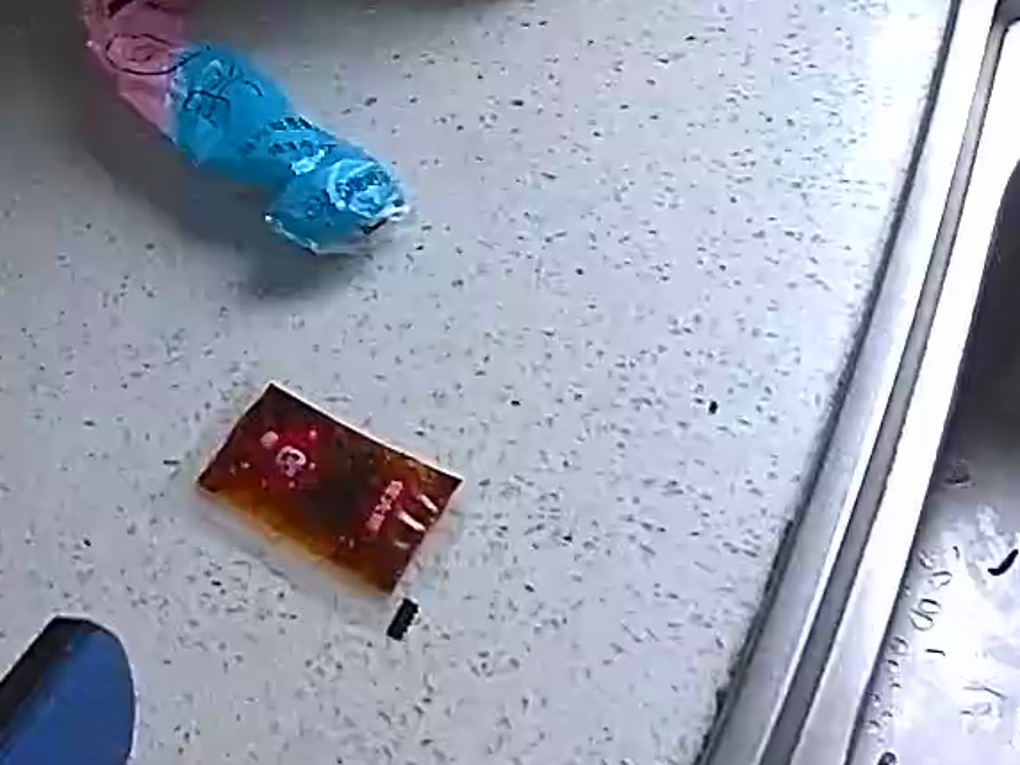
The real width of the red sauce packet seen at [332, 491] is roughly 0.04 m.
Comparing how far the blue wrapper seen at [232, 120] and the red sauce packet seen at [332, 491] are from the camera, the farther is the blue wrapper.
Going straight from the red sauce packet seen at [332, 491] to the blue wrapper seen at [232, 120] covers 0.12 m.
